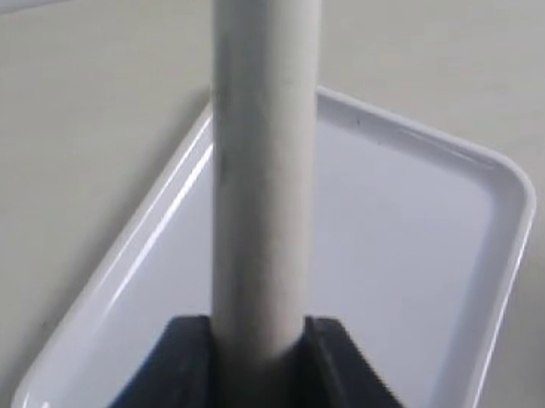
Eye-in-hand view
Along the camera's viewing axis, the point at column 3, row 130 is 433 mm out.
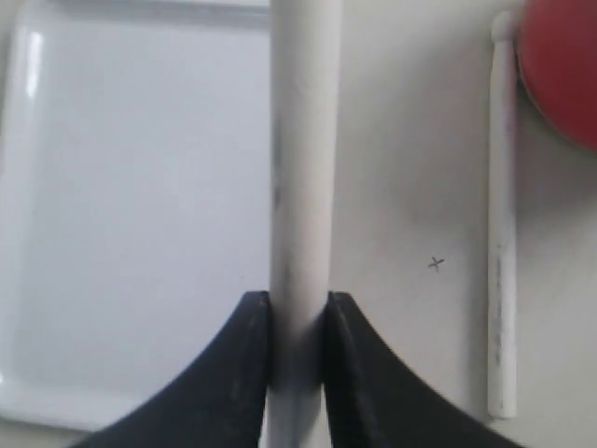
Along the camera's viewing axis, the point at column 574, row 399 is 256 mm out.
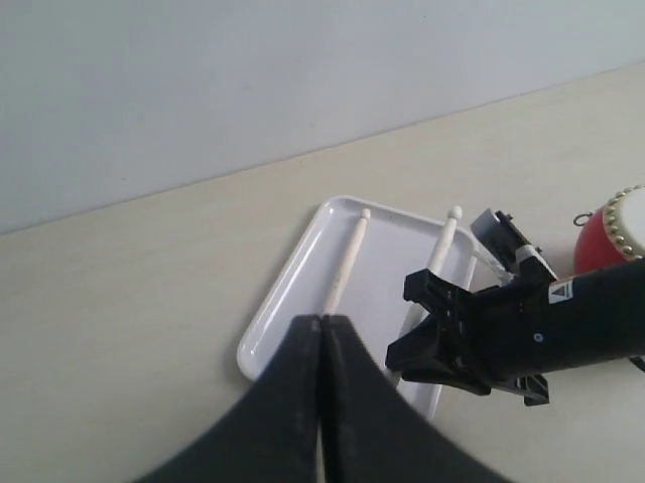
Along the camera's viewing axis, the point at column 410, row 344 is 335 mm out.
